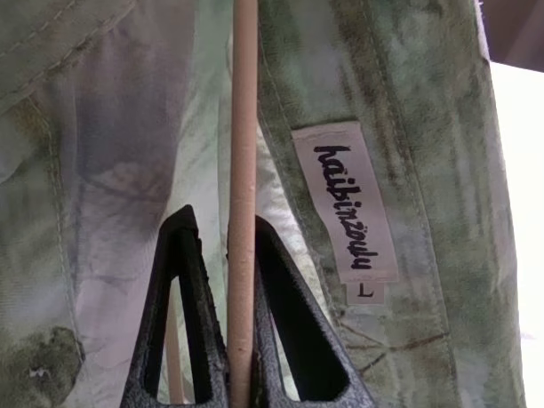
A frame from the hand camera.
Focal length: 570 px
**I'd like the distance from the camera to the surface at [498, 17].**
roughly 163.5 centimetres

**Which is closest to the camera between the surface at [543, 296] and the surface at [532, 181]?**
the surface at [543, 296]

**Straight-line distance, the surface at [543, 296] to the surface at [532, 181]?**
roughly 15.3 centimetres

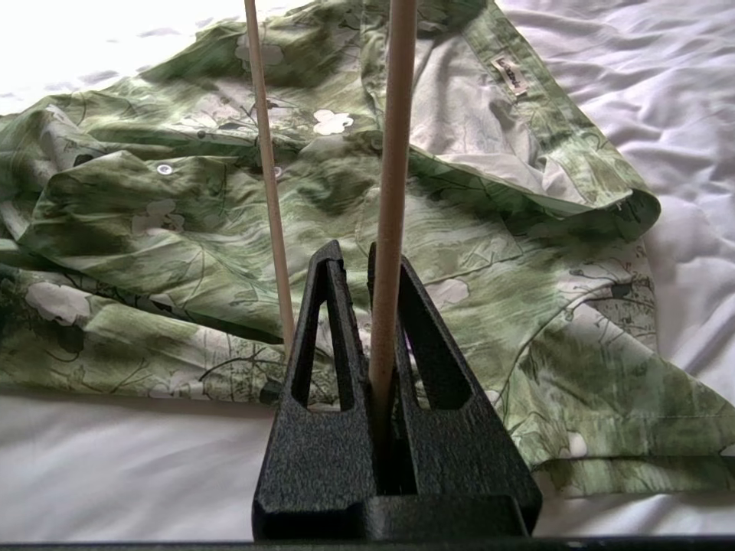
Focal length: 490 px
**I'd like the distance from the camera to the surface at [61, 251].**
roughly 35.6 centimetres

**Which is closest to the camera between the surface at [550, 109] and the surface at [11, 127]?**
the surface at [11, 127]

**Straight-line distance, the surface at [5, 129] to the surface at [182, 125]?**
roughly 14.9 centimetres

